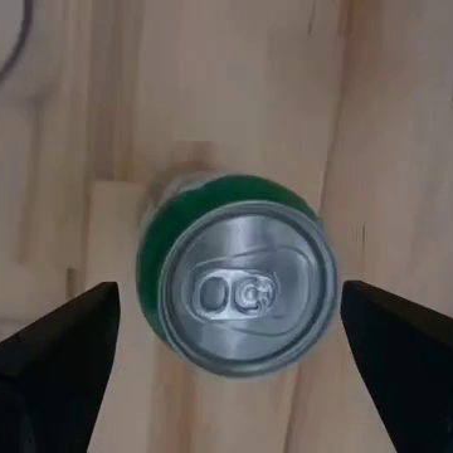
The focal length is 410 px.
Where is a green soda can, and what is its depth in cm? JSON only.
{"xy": [238, 268], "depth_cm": 11.6}
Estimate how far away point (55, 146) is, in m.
0.220
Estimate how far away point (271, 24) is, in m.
0.223
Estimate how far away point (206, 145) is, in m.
0.230
